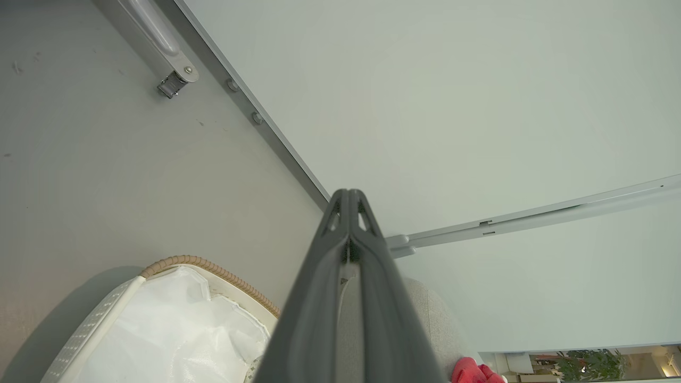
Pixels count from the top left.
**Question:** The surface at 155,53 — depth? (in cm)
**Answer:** 57.6 cm

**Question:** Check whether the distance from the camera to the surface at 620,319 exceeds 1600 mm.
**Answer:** No

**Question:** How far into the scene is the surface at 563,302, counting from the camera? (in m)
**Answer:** 0.994 m

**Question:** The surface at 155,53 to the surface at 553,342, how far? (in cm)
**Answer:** 188.1 cm

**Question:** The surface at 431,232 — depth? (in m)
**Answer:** 0.886 m

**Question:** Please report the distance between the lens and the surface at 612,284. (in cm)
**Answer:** 87.4 cm

